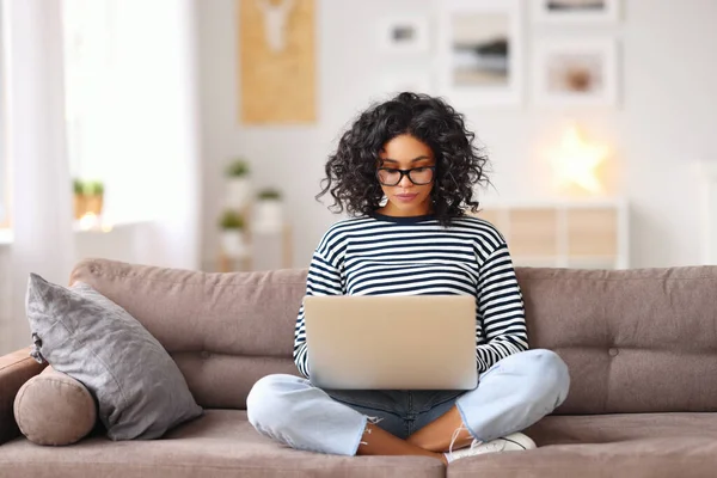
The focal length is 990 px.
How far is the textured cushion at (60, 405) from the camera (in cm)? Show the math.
Edge pixels: (13, 407), (96, 407)
Actual size ~ 16.9 cm
Size in the image = 96 - 13 = 83 px
Depth = focal length * actual size / size in the image = 990 * 16.9 / 83 = 201.6 cm
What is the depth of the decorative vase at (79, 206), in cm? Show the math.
Edge pixels: (78, 193), (79, 219)
Actual size ~ 11.6 cm
Size in the image = sqrt((79 - 78)**2 + (219 - 193)**2) = 26 px
Depth = focal length * actual size / size in the image = 990 * 11.6 / 26 = 441.7 cm
